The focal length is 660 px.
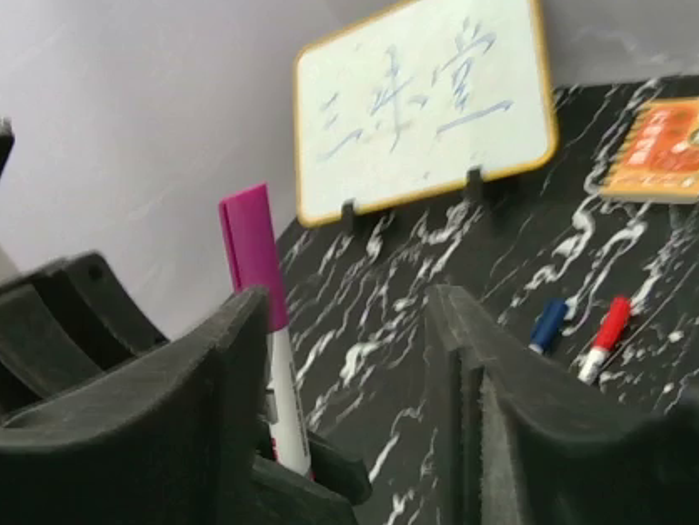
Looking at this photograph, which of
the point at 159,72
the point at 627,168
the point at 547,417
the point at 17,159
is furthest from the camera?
the point at 159,72

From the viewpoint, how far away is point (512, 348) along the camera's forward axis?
0.101m

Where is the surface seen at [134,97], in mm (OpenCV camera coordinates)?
(-230, -177, 707)

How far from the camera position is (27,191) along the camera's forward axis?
66.4 centimetres

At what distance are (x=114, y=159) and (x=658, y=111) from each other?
1.759ft

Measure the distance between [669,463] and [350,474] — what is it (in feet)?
0.568

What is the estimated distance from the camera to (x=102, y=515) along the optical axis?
2.53 inches

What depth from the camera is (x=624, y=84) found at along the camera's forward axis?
590 millimetres

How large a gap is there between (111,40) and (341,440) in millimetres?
475

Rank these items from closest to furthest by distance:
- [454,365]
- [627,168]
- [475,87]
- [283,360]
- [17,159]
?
[454,365] < [283,360] < [627,168] < [475,87] < [17,159]

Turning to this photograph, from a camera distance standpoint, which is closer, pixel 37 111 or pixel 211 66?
pixel 37 111

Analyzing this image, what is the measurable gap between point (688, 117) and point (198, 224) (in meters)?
0.523

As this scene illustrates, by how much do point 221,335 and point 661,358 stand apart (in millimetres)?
350

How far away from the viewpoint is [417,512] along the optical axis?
425 mm

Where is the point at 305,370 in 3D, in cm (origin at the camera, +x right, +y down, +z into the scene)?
(-3.9, 9.5, 59.4)

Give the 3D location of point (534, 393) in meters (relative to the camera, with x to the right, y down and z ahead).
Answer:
(0.023, 0.016, 0.083)

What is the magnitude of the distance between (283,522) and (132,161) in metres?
0.594

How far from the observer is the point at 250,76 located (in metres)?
0.778

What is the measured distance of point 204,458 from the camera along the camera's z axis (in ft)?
0.331

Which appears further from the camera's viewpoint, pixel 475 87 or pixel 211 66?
pixel 211 66

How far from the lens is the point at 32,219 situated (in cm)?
67.1

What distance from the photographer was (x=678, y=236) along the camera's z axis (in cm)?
44.0

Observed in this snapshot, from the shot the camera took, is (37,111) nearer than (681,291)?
No
